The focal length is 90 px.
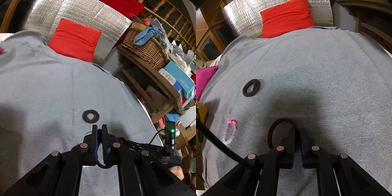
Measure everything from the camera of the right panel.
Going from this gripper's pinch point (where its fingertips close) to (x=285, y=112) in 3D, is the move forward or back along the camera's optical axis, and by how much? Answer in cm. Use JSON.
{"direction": "forward", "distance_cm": 2.1}

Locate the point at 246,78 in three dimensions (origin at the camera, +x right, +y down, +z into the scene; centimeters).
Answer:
(-14.2, -6.2, 24.9)

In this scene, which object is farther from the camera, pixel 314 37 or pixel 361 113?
pixel 314 37

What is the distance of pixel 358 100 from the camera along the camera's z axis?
0.412 ft

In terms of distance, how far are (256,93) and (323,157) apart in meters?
0.176

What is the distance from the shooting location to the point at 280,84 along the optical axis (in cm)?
18.4

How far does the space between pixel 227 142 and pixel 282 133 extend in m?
0.129

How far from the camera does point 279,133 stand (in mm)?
129

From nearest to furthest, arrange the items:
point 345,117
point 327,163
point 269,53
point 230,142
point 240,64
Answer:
point 327,163 → point 345,117 → point 230,142 → point 269,53 → point 240,64

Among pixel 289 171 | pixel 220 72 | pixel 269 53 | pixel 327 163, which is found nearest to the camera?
pixel 327 163

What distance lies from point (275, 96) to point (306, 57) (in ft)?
0.434

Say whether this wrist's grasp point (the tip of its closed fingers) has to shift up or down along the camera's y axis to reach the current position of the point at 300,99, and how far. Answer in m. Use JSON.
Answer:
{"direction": "up", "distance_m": 0.046}

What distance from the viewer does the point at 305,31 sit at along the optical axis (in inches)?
15.54

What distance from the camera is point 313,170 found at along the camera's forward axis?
0.088m

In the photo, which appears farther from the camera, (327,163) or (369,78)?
(369,78)

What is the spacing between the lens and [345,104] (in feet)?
0.420

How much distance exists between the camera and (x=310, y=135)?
117mm

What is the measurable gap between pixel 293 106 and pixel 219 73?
0.522m

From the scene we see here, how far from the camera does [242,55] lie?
0.422 metres

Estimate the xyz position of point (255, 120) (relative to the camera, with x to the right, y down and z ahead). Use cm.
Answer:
(-6.8, 4.0, 15.1)

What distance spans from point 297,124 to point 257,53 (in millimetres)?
363

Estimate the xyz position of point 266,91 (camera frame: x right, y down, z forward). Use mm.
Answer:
(-57, -15, 186)

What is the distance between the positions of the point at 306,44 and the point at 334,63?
14.2cm

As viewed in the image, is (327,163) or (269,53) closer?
(327,163)

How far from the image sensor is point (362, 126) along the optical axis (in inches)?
4.03

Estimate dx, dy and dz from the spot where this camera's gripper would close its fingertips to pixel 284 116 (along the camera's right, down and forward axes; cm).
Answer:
(-2.0, -1.9, 1.8)

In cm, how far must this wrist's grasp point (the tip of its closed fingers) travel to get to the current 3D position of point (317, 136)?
3.0
